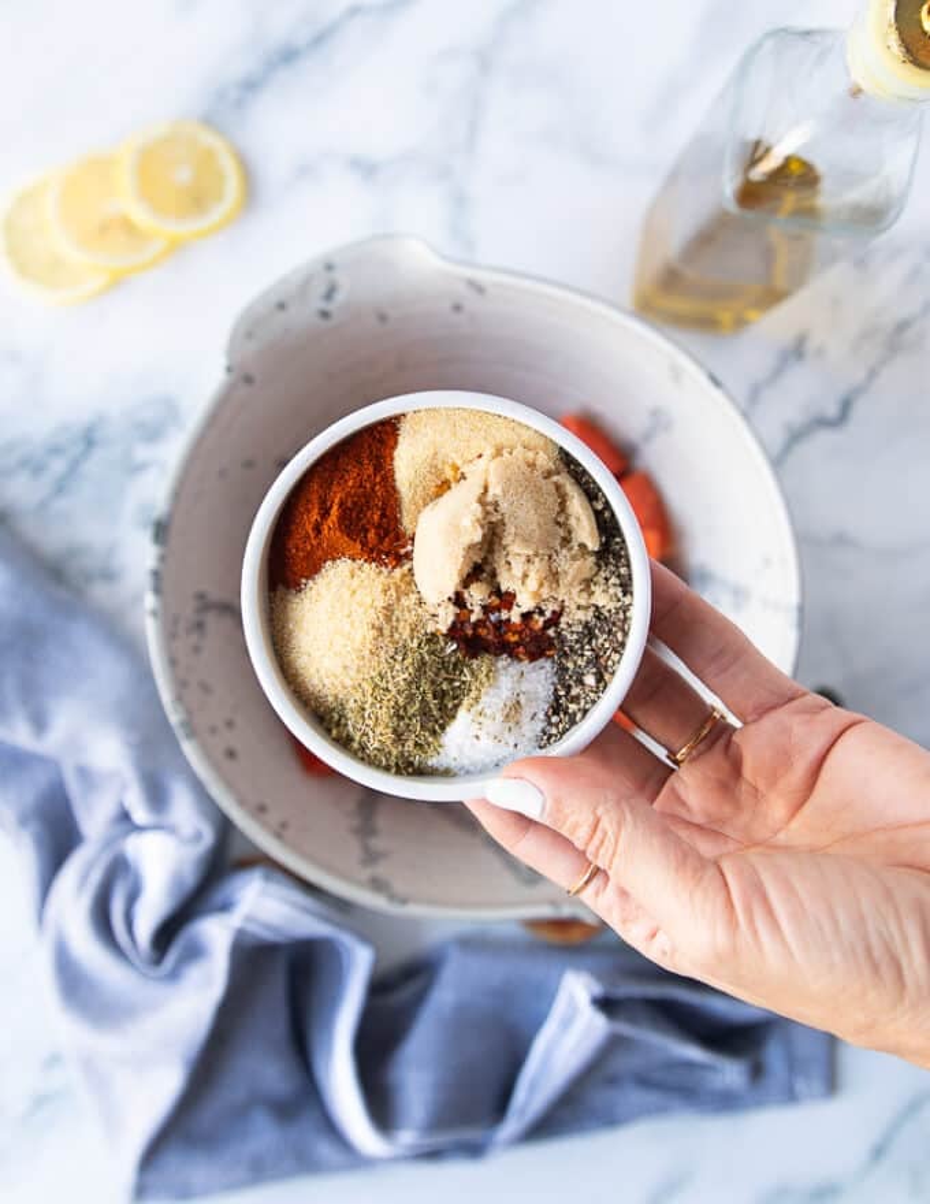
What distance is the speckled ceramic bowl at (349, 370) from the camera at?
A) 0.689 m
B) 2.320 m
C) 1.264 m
A
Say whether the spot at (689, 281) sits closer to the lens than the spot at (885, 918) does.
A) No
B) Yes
A
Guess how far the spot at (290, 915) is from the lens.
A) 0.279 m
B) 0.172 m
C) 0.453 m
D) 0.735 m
D
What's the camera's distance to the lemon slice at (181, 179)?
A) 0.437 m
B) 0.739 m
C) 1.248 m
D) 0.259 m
B
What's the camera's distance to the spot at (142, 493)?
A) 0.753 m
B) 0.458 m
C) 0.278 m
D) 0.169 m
A
